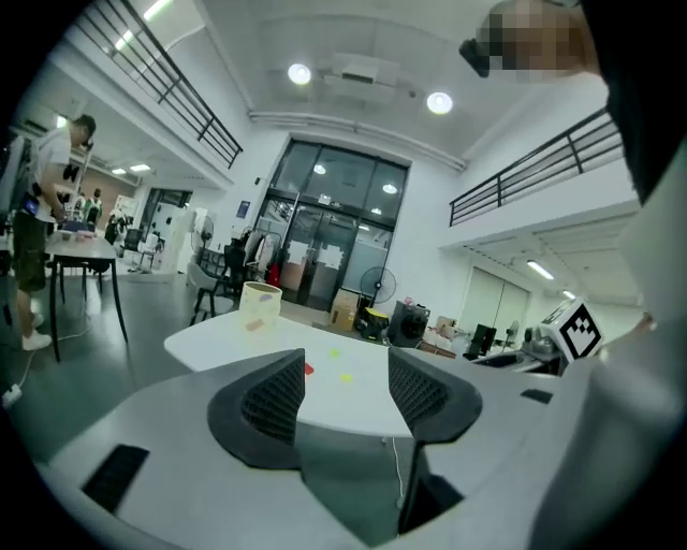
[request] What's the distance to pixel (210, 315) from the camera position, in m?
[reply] Around 1.310 m
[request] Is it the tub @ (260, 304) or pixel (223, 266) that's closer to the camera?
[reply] The tub @ (260, 304)
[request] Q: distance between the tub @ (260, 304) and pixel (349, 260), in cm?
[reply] Around 337.7 cm
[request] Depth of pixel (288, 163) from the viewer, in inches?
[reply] Around 156.8 in
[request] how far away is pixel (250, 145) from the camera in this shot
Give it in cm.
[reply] Around 352.6 cm
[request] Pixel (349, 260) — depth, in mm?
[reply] Around 3945 mm
